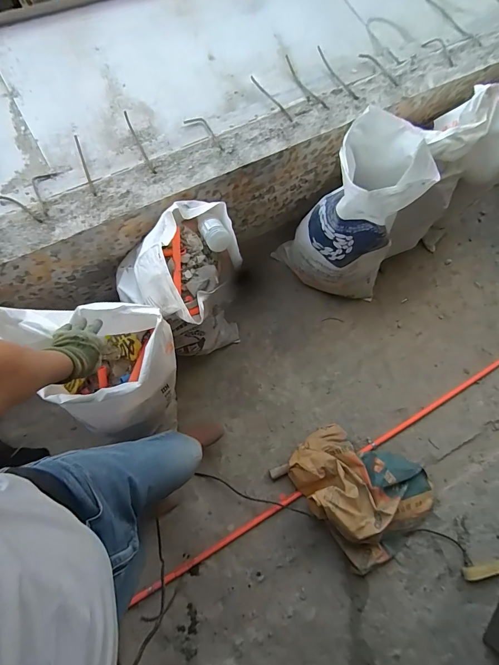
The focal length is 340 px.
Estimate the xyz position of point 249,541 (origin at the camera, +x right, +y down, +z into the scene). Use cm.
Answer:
(-0.1, 74.9, 120.7)

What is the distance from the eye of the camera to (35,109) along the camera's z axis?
0.924 meters

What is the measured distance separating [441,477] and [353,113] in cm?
134.0

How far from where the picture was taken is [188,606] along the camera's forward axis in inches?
44.73

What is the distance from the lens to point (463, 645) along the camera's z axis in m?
1.138

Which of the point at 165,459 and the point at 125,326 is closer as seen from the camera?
the point at 165,459

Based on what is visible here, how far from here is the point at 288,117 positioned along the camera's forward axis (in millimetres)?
1004

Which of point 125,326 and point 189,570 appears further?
point 189,570

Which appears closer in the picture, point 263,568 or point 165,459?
point 165,459

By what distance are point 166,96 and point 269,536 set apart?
4.852ft

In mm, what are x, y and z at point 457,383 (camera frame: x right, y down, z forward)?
(866, 212, 1404)

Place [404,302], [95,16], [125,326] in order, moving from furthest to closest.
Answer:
[404,302] > [95,16] > [125,326]

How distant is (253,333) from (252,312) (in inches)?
3.39

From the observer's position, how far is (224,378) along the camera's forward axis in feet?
4.433

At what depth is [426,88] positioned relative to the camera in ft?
3.595

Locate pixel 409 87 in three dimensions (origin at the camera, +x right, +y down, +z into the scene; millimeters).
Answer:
(514, -787, 1082)

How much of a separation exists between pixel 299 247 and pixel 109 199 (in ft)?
2.194

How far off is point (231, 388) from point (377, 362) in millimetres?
620

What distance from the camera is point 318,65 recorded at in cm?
108.4

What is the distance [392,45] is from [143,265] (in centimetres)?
114.4

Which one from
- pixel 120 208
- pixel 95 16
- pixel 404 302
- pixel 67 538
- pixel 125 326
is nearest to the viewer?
pixel 67 538

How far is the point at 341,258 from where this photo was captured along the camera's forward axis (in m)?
1.074

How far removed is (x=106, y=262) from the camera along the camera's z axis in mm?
1020
